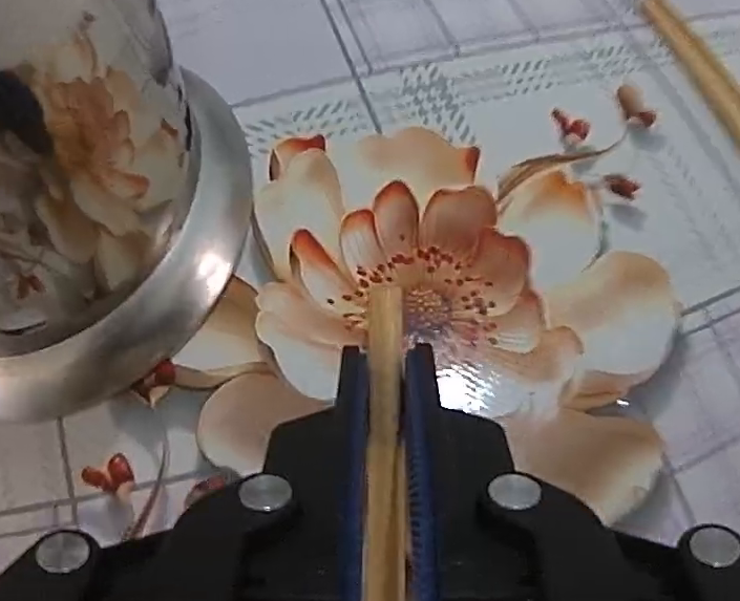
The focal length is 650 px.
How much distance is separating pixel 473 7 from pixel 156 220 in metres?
0.131

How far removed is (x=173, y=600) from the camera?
0.206 feet

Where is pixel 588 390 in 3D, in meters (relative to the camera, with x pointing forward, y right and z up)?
(0.144, 0.050, -0.022)

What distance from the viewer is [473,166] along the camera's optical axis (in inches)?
6.70

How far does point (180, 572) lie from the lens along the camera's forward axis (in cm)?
6.7

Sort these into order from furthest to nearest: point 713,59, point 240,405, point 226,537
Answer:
point 713,59, point 240,405, point 226,537

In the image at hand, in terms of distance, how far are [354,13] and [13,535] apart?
18.3cm

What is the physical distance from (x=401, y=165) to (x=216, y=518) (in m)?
0.117

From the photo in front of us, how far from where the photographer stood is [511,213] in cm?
16.4

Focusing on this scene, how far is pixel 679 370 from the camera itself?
0.145 m

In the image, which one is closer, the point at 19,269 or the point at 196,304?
the point at 19,269

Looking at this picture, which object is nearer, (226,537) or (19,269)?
(226,537)

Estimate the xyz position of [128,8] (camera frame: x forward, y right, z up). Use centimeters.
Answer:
(9.8, -4.2, 4.9)

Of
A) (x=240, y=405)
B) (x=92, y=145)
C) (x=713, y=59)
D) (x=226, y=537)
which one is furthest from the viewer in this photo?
(x=713, y=59)

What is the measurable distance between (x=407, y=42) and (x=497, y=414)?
0.389 ft

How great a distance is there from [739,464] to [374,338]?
0.094 metres

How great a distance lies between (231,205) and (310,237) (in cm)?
2.2

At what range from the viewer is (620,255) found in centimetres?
15.9

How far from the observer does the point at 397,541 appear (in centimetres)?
11.9

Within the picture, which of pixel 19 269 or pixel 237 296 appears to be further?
pixel 237 296

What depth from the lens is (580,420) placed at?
0.141m

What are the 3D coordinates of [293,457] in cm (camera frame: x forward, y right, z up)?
(9.2, -1.1, -2.3)

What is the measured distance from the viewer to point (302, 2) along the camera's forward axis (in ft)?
0.651
